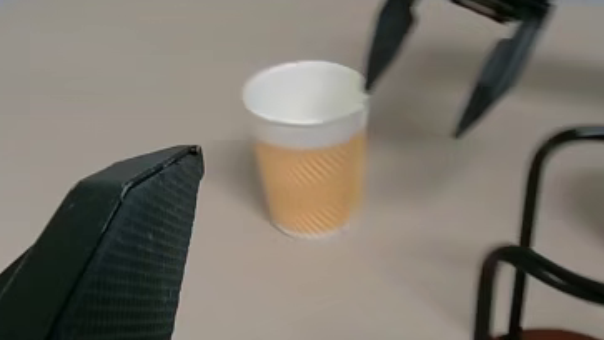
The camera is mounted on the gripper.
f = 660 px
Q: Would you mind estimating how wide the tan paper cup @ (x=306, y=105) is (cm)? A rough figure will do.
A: 6 centimetres
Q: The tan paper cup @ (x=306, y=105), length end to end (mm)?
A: 103 millimetres
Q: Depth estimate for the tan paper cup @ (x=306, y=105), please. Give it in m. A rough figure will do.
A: 0.39 metres
